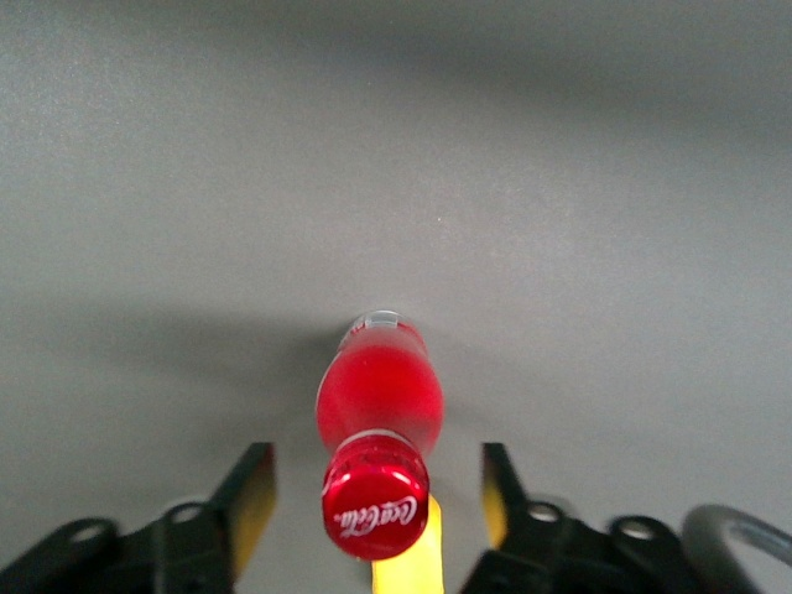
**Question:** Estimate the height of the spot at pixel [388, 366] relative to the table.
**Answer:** It's 0.127 m up.

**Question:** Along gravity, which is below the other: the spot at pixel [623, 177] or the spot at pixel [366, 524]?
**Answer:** The spot at pixel [623, 177] is lower.

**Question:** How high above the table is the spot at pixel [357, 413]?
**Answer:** Its height is 0.148 m.

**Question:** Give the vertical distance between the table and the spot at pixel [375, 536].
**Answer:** It's 0.186 m up.

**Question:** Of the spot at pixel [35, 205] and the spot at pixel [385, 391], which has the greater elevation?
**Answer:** It's the spot at pixel [385, 391].

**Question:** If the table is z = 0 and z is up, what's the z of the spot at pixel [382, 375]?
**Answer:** It's 0.132 m up.

